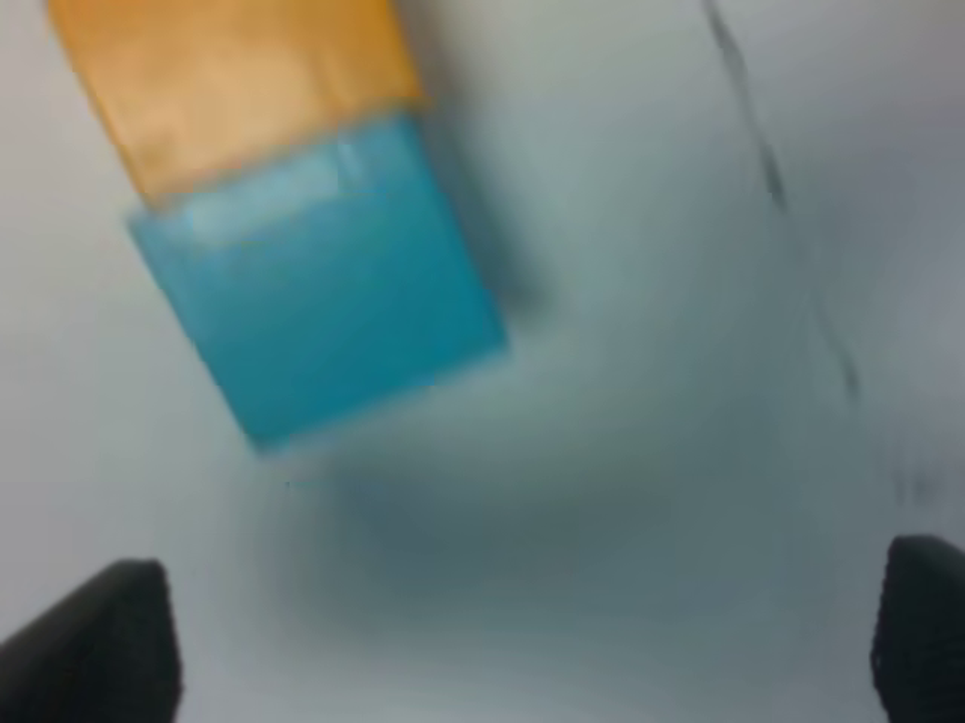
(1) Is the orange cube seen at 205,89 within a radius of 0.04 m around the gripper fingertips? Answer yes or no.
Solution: no
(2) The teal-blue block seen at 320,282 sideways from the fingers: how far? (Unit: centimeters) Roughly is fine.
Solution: left 3
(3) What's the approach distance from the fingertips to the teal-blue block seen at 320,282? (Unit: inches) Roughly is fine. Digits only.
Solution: 1
